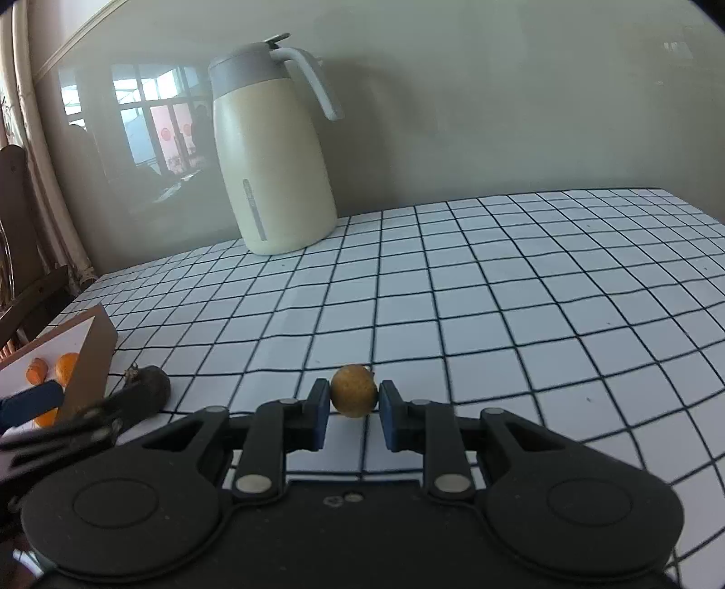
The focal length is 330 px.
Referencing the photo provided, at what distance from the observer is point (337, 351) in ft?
0.773

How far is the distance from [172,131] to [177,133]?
12 mm

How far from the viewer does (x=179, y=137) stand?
18.31 inches

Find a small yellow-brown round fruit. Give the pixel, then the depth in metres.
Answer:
[354, 397], 0.136 metres

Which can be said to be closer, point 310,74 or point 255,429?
point 255,429

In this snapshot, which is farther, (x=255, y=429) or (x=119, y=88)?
(x=119, y=88)

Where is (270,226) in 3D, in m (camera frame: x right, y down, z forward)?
(-0.103, -0.098, 0.390)

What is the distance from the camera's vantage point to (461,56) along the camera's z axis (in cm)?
36.5

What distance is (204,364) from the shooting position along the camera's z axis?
25.3 centimetres

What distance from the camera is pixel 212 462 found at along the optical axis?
0.232ft

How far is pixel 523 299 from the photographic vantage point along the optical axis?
0.776 feet

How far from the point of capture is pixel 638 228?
28.6cm

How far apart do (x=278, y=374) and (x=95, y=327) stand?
0.219 meters

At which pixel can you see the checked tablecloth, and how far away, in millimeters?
[499, 295], 249 millimeters

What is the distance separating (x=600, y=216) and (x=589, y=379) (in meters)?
0.292

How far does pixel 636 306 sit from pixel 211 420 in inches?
11.02

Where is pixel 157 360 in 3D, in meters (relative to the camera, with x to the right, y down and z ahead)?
(-0.185, 0.049, 0.272)

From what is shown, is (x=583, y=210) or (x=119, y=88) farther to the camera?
(x=119, y=88)

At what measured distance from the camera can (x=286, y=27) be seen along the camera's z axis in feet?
1.189
